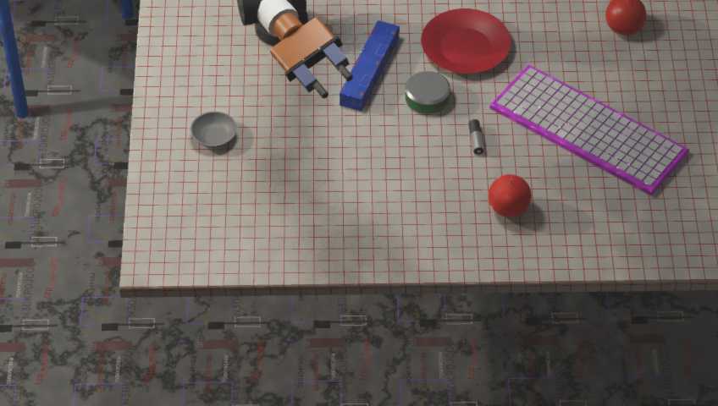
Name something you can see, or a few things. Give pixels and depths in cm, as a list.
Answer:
- battery (476,136): 392.3 cm
- box (369,65): 401.8 cm

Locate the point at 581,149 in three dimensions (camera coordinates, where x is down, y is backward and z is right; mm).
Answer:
(-99, -3912, 411)

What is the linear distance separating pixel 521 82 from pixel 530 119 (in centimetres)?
9.3

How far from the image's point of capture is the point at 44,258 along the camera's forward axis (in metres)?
4.534

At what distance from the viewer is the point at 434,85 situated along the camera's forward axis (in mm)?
3985

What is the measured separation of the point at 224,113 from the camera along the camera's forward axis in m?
3.958

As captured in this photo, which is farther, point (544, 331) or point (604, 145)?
point (544, 331)

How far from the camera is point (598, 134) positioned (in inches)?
154.79

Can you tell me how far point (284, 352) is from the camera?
4.377 m

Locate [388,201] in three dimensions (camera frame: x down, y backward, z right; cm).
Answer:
(-0.2, -385.1, 5.3)

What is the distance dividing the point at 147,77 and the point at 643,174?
37.75 inches

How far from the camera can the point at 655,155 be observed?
3.899 metres

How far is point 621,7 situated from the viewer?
4067 millimetres

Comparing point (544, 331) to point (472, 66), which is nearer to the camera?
point (472, 66)

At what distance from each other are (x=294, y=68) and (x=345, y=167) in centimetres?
35.3

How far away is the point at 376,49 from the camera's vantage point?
13.270 ft

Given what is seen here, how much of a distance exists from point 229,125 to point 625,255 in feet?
2.550
